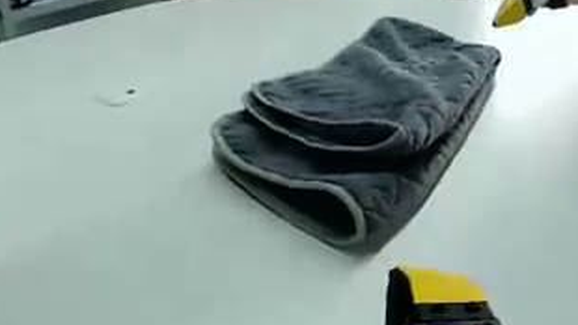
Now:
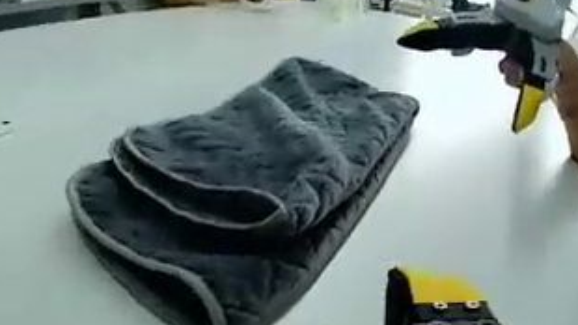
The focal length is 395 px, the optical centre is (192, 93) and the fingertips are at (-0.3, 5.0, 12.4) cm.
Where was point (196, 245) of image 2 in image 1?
[331, 169]
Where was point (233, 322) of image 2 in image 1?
[371, 224]
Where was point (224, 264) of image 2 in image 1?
[358, 178]
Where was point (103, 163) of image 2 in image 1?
[239, 112]
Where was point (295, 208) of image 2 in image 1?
[411, 130]
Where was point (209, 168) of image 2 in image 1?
[331, 110]
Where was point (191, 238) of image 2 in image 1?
[325, 164]
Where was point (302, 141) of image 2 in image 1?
[405, 84]
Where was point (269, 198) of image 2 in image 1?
[388, 124]
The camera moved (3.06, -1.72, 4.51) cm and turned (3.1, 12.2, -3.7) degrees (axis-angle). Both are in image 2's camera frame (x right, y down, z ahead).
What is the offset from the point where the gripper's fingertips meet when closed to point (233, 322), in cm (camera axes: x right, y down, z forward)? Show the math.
Match in image 1: (371, 224)
Lens distortion: too large to triangulate
Estimated depth ≈ 15.7 cm
Right of the camera ≈ 1.9 cm
Down from the camera ≈ 10.3 cm
From the fingertips = (right, down, depth) − fingertips = (1.9, 10.3, 15.7) − (-0.3, 5.0, 12.4) = (2.2, 5.3, 3.3) cm
Between the fingers? no
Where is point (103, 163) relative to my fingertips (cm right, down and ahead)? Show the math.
Match in image 1: (239, 112)
Lens distortion: small
Corrected for the turn = (239, 112) rotated by (-3.1, -12.2, 3.7) degrees = (153, 134)
Parallax in x = 153 − 103 = 50 px
Pixels from centre = 153 − 192 = -39 px
Depth = (focal length × move right − pixels from centre × move ahead) ÷ parallax = (395 × 3.06 − (-39) × 4.51) ÷ 50 = (1208.7 − (-175.89)) ÷ 50 = 1384.59 ÷ 50 = 27.7 cm
Right of the camera ≈ -6.4 cm
Down from the camera ≈ 5.0 cm
From the fingertips = (right, down, depth) − fingertips = (-6.4, 5.0, 27.7) − (-0.3, 5.0, 12.4) = (-6.1, 0.0, 15.3) cm
Between the fingers? no
